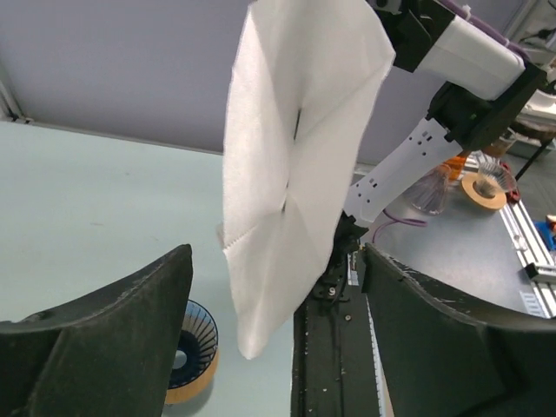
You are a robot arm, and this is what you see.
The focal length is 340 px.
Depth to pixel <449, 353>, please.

Approximately 0.073 m

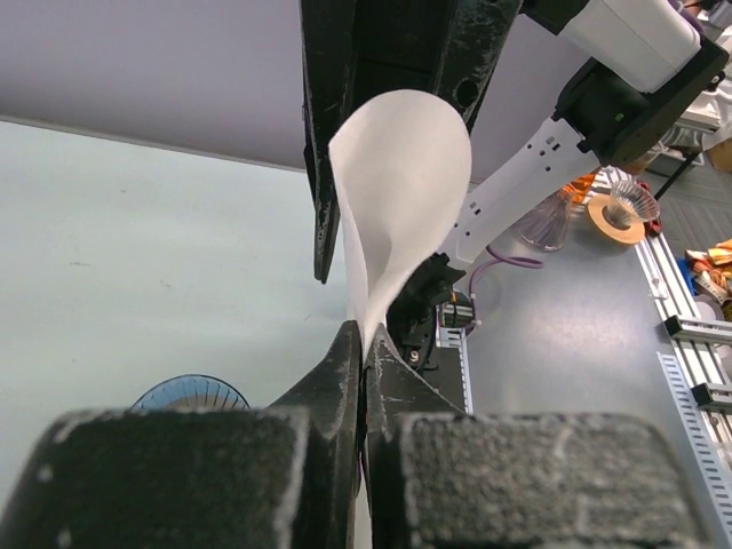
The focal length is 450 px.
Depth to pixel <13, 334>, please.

Approximately 0.525 m

